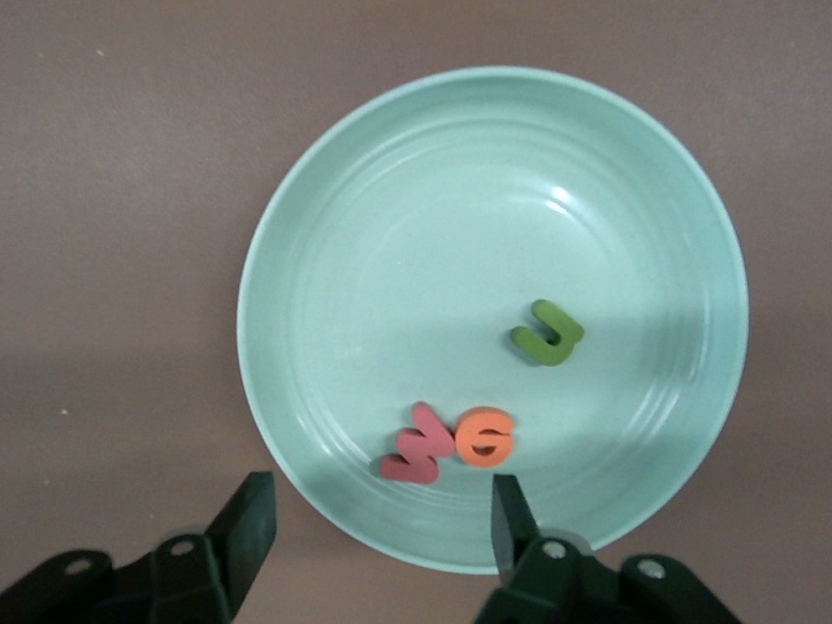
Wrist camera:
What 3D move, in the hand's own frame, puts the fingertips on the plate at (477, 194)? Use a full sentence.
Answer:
Getting the fingertips onto the plate requires moving 3.5 centimetres right, 10.3 centimetres up and 5.3 centimetres forward.
